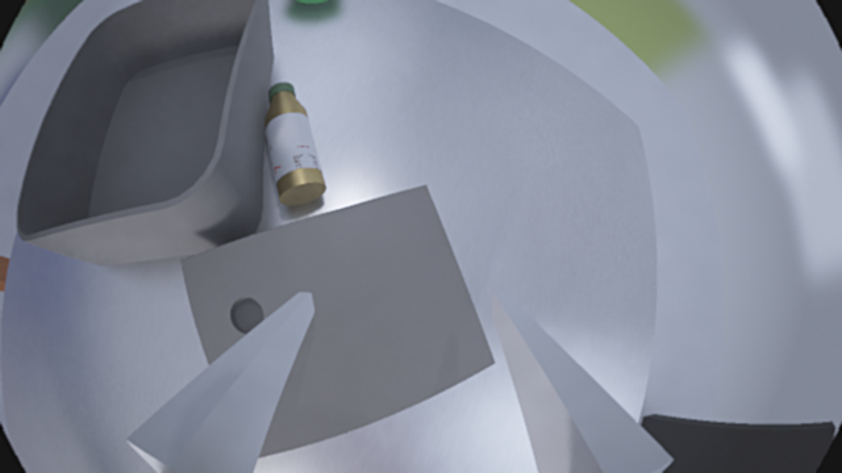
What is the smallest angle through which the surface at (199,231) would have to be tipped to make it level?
Around 90°
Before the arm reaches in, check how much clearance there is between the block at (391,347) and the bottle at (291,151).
Around 4 cm
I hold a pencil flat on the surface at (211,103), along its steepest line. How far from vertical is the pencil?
Around 90°
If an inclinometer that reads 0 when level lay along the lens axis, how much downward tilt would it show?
Around 68°
